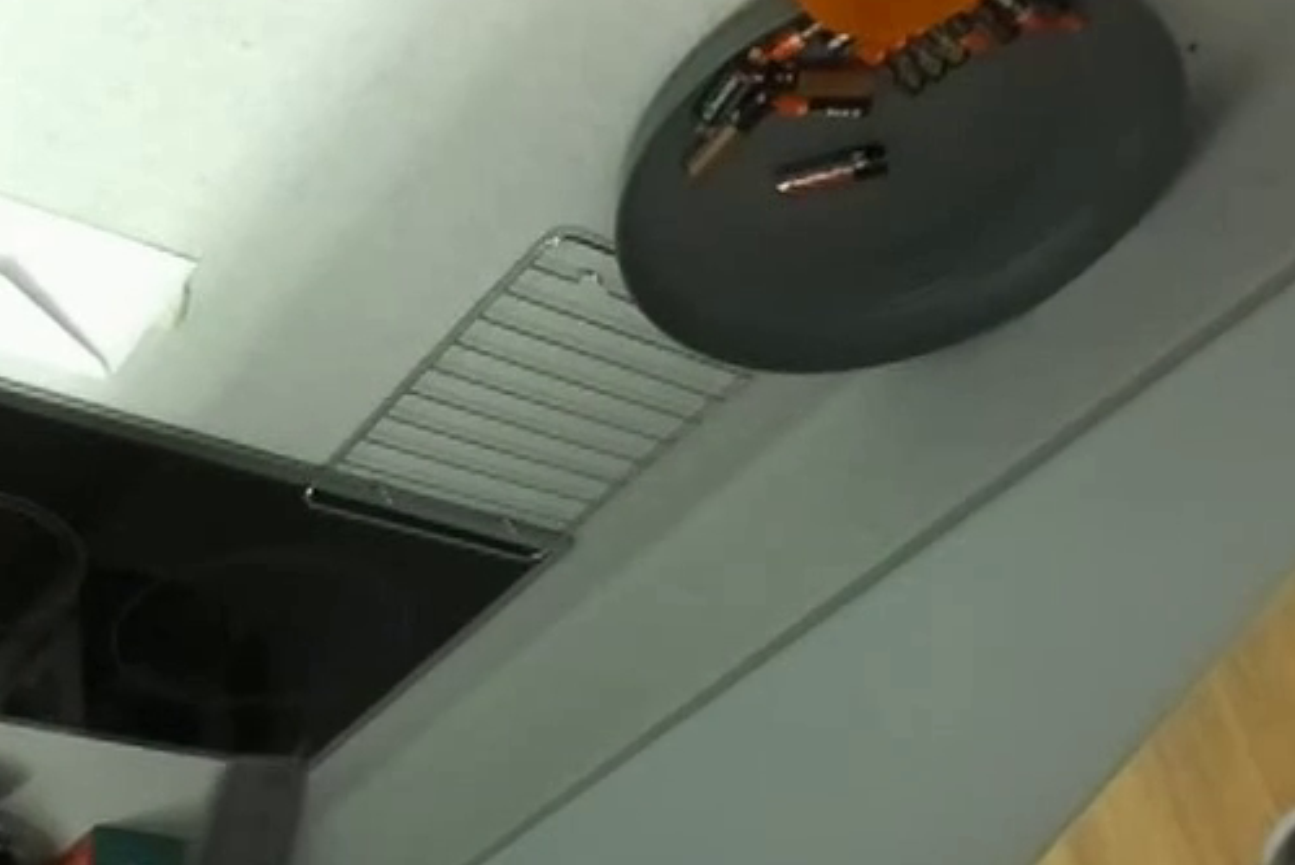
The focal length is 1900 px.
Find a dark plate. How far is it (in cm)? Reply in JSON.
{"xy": [855, 276], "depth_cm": 89.8}
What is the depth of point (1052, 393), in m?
0.927
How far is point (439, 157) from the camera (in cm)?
83.6
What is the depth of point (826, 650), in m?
1.015
